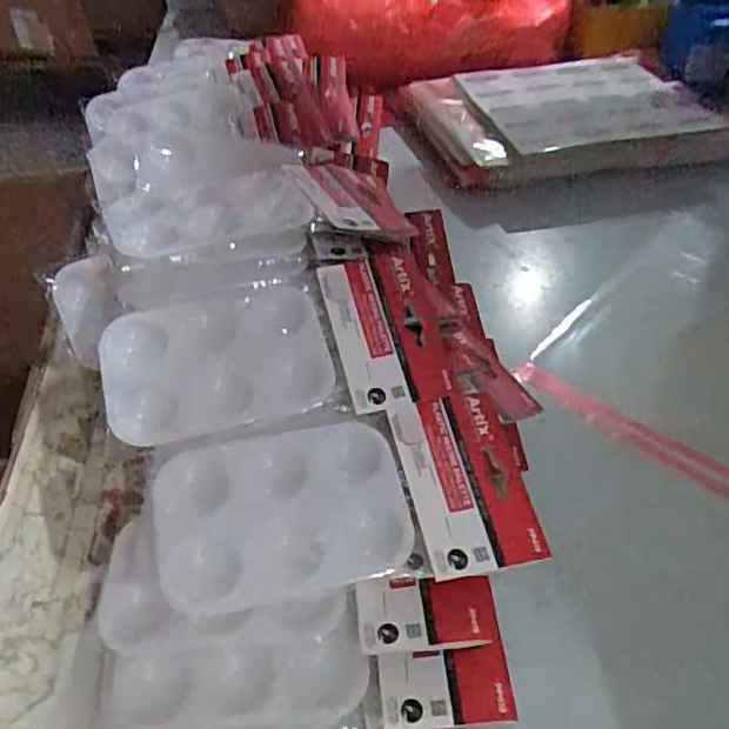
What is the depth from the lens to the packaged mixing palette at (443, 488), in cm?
34.9
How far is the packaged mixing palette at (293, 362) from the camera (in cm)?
39.2
